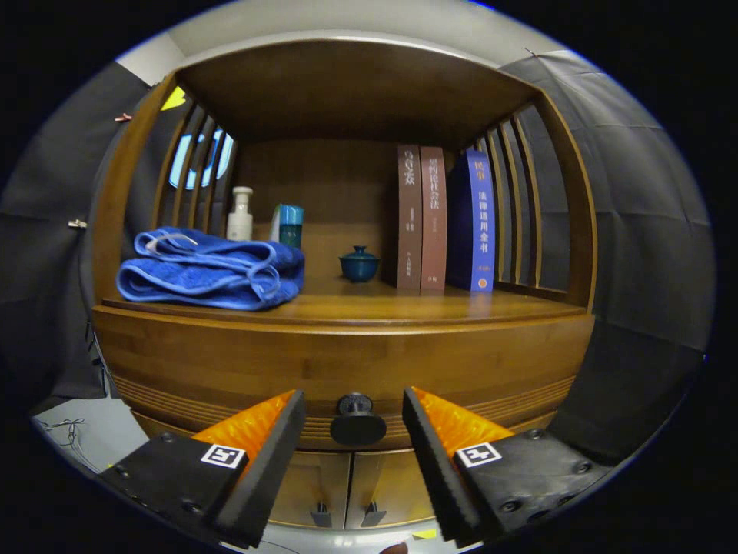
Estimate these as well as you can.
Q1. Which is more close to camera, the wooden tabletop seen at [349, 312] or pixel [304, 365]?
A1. The closer one is pixel [304, 365].

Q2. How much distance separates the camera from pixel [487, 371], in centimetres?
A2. 17.7cm, roughly.

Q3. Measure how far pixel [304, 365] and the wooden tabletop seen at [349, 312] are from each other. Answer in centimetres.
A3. 6.3cm or so.

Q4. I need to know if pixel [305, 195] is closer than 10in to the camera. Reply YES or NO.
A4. NO

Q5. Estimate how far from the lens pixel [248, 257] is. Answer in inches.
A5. Pixel [248, 257] sits about 8.3in away.

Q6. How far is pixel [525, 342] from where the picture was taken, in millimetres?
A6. Around 182mm.

